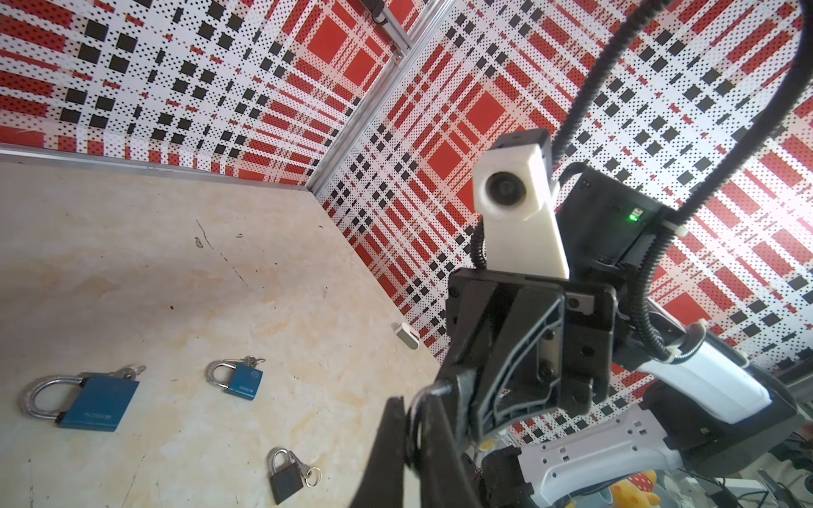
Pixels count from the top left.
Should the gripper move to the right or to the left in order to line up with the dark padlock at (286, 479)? left
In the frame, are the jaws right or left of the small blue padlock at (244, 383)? right
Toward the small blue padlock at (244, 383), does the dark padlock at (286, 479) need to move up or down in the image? up
